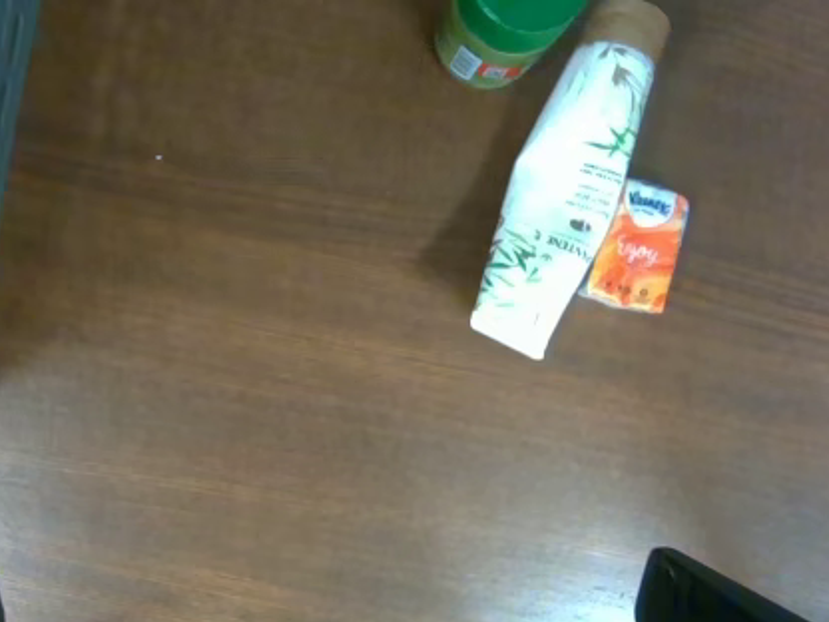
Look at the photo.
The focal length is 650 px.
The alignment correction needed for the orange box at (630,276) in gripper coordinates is 7 in to the right and 2 in down.
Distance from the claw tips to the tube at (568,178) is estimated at 14 in.
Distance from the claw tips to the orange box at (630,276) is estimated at 15 in.
